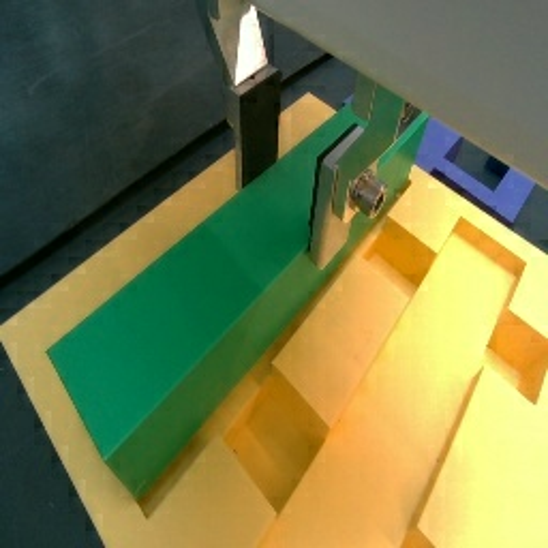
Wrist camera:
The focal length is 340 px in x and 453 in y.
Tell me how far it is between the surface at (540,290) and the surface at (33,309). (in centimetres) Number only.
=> 25.7
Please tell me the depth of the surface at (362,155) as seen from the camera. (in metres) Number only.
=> 0.109
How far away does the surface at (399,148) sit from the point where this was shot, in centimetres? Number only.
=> 17.5
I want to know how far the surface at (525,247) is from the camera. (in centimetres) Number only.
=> 19.3
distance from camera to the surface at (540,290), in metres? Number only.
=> 0.178
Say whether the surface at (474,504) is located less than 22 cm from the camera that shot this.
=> Yep.
